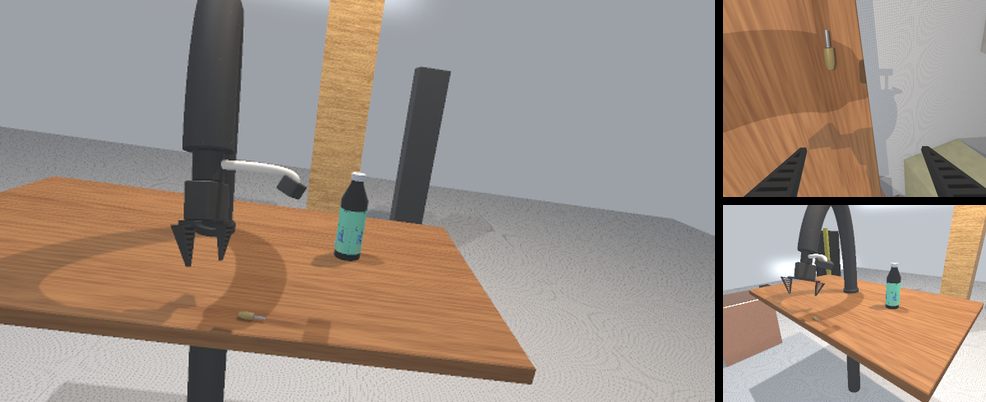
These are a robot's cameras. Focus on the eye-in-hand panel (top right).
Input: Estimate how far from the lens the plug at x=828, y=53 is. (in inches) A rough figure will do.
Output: Approx. 7 inches.
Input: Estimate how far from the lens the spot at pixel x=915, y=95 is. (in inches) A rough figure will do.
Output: Approx. 48 inches.
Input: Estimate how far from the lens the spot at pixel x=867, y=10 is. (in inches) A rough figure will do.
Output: Approx. 35 inches.
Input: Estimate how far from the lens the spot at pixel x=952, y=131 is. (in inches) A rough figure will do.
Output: Approx. 59 inches.
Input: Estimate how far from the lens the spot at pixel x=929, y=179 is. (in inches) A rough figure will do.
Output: Approx. 49 inches.
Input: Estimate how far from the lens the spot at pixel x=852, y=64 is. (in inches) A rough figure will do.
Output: Approx. 8 inches.
